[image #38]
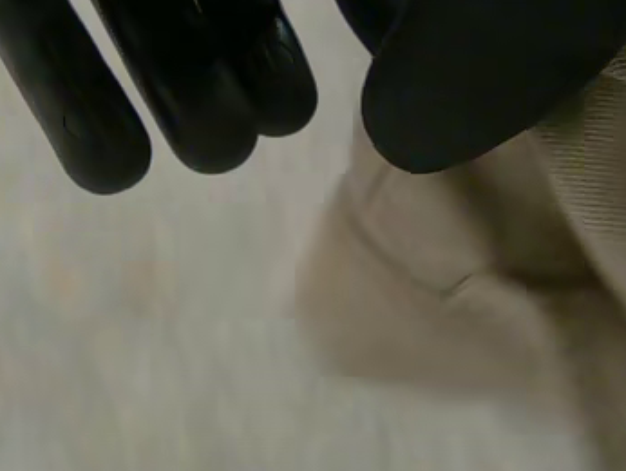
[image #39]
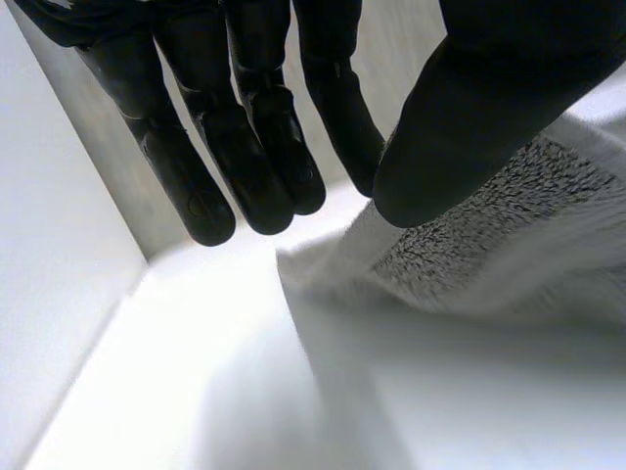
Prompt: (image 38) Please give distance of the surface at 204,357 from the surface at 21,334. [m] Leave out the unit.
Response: 0.142

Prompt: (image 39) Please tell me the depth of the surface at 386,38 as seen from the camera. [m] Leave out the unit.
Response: 0.647

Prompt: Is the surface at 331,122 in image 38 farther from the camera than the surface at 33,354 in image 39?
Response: Yes

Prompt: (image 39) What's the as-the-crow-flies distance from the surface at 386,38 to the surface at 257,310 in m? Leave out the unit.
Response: 0.520

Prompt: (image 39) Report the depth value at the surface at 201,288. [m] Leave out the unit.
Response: 0.478

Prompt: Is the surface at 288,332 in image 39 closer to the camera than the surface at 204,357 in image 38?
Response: Yes

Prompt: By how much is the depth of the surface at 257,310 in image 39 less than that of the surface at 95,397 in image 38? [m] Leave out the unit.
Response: 0.153

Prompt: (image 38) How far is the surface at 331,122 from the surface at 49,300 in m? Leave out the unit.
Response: 0.262

